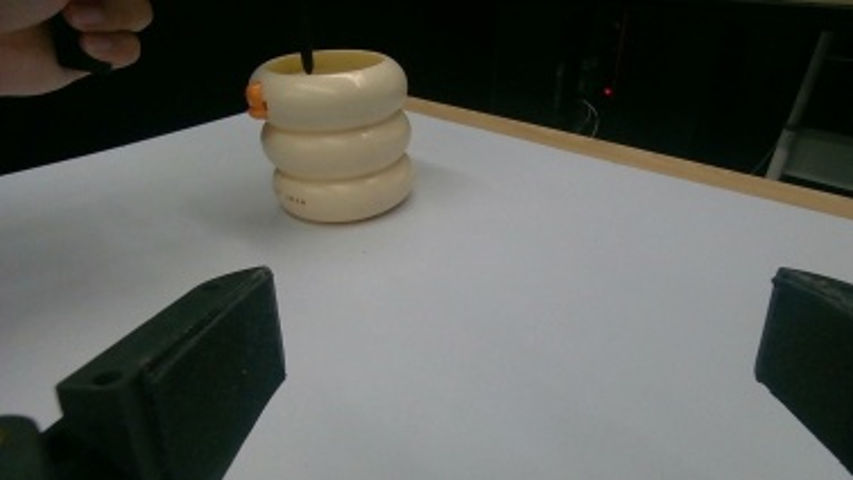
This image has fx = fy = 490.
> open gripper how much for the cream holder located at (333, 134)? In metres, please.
~0.097 metres
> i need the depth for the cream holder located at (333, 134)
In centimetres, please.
~30.6 centimetres
